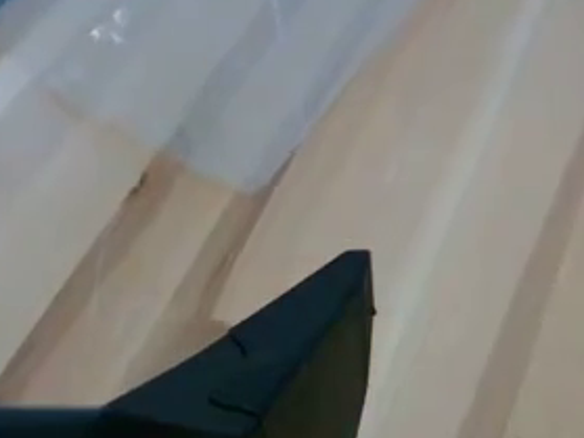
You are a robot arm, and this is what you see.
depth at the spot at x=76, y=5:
37.4 centimetres.
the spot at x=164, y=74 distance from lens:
33.3 centimetres.
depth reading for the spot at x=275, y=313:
8.5 centimetres.
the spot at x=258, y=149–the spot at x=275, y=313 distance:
21.7 centimetres.
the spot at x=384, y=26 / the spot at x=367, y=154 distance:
7.3 centimetres.
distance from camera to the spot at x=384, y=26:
31.5 centimetres.
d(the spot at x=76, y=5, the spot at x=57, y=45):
2.8 centimetres.
